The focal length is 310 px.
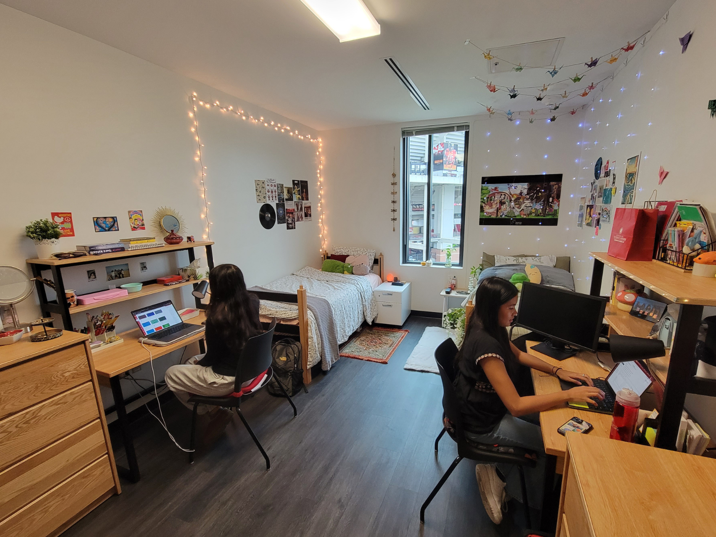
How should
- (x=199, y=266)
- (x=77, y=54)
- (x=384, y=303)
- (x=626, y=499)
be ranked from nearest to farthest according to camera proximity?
(x=626, y=499) < (x=77, y=54) < (x=199, y=266) < (x=384, y=303)

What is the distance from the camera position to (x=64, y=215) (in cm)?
209

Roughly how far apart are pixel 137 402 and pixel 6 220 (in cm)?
149

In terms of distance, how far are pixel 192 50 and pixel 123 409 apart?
7.82ft

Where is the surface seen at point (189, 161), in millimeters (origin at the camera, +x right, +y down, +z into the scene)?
(-1474, -948, 2874)

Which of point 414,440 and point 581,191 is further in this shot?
point 581,191

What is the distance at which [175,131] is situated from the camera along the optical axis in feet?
8.97

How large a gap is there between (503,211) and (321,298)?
2.52 metres

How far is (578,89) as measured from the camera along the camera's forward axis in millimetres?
2836

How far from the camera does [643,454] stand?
832 mm

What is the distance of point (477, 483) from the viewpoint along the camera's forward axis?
1.75 metres

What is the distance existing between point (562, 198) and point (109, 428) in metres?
4.78

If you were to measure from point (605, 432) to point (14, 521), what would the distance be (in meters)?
2.48

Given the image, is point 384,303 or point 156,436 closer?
point 156,436

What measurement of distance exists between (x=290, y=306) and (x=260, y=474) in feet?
4.78

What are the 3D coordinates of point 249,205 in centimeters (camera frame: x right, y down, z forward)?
(-118, -69, 355)

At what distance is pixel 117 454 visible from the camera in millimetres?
2142

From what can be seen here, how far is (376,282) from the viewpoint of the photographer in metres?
4.38

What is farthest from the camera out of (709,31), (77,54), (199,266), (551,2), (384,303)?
(384,303)

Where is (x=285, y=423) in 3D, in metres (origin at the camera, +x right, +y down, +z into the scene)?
(-0.52, 1.15, 2.37)

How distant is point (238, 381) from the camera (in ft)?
6.18

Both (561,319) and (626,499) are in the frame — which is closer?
(626,499)

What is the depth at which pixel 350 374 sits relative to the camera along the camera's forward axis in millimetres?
3029
